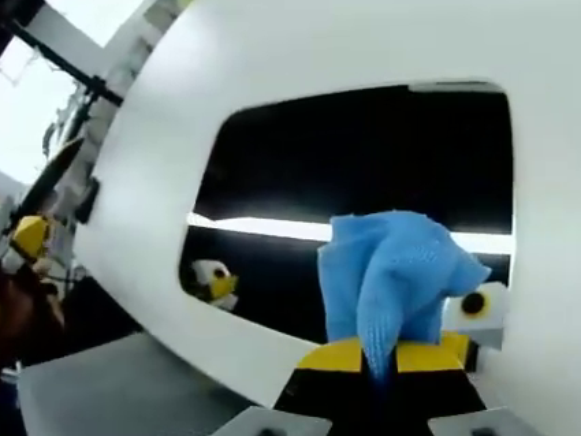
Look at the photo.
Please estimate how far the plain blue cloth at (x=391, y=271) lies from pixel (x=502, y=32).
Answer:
18.9 cm
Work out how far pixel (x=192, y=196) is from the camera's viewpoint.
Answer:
25.5 cm
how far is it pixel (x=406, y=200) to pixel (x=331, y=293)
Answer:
6.1 cm
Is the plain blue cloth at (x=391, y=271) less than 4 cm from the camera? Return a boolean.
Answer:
False
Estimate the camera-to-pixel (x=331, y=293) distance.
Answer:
11.8 cm
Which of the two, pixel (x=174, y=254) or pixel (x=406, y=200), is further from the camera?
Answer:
Pixel (x=174, y=254)
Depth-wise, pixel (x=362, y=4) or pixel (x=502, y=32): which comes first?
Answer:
Pixel (x=502, y=32)
